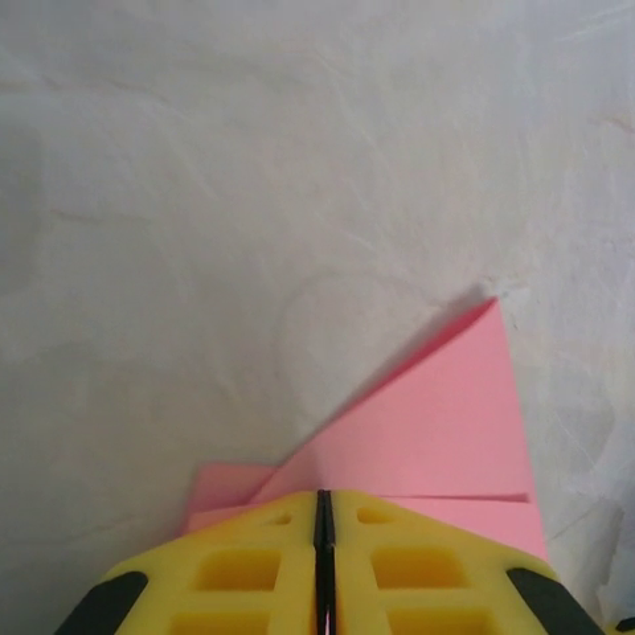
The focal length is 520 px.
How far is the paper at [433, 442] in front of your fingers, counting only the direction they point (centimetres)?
2.1
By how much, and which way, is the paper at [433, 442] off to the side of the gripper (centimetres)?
2.4 to the right
